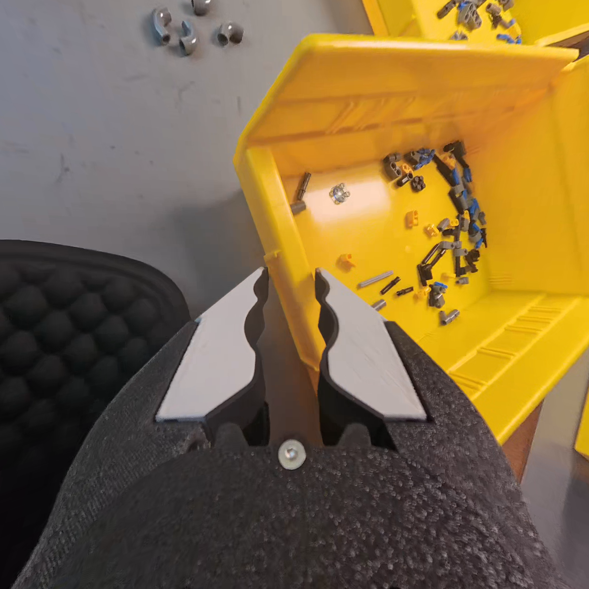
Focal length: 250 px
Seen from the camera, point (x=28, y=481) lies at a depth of 11.8 cm.
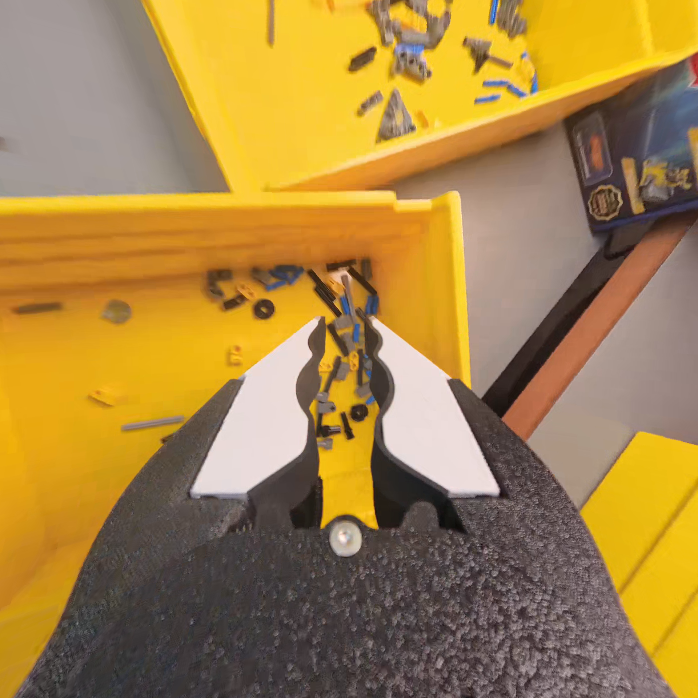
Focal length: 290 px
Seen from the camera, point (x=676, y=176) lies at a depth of 21.8 cm.
